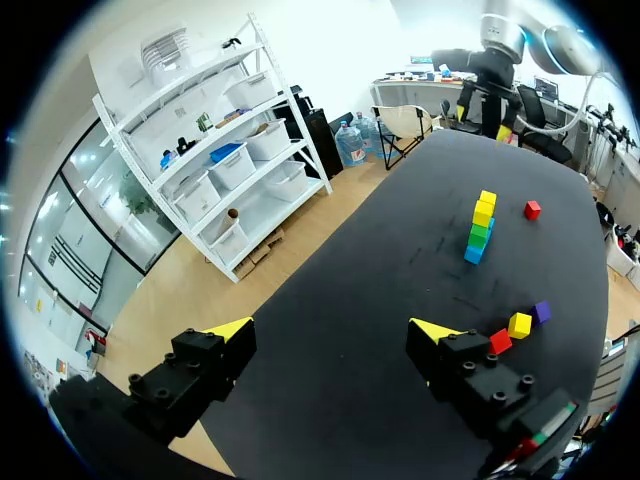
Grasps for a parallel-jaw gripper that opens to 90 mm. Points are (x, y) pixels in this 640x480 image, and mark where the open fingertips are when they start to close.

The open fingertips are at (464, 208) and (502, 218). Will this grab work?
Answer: Yes

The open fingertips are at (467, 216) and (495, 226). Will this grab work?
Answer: Yes

